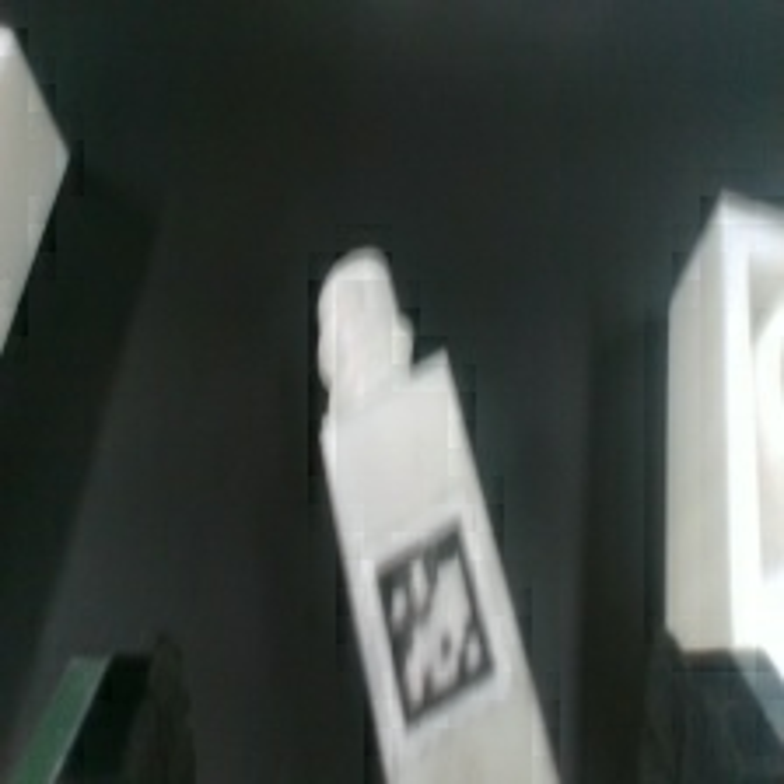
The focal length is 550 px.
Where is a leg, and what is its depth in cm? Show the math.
Location: (404, 491)
Edge pixels: (338, 544), (485, 509)
Size in pixels = √((485 - 338)² + (544 - 509)²) = 151 px
Actual size ≈ 3.1 cm
Depth = focal length · actual size / size in pixels = 550 · 3.1 / 151 = 11.3 cm
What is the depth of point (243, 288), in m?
0.164
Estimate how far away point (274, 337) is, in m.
0.160
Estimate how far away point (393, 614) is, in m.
0.110
